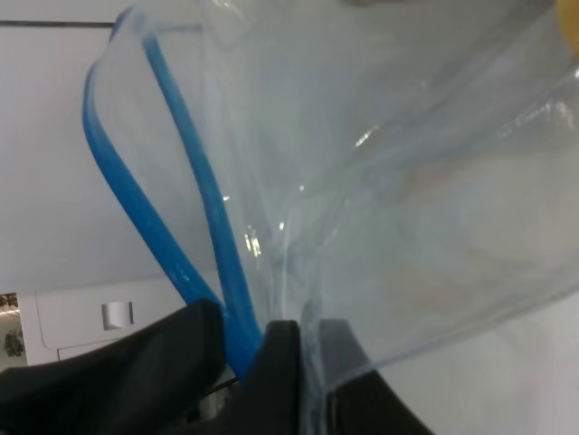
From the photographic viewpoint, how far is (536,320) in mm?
289

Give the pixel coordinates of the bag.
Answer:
[407,181]
